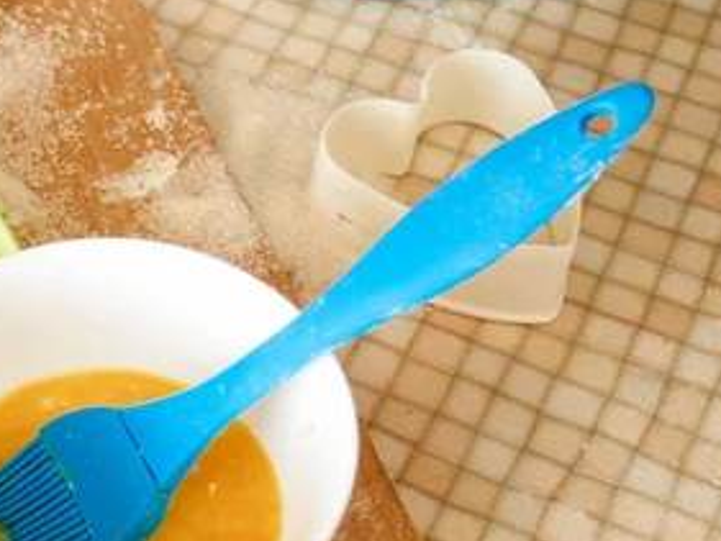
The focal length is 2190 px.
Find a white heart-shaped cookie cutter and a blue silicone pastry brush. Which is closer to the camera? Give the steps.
White heart-shaped cookie cutter: pixel (393, 155), depth ≈ 67.4 cm
Blue silicone pastry brush: pixel (398, 273), depth ≈ 49.4 cm
Depths: 49.4 < 67.4
Closer: blue silicone pastry brush
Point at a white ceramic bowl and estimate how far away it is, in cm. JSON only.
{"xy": [98, 337], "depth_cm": 57.6}
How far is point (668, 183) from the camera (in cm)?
68.0
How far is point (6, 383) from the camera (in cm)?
57.2
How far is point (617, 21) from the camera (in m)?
0.722
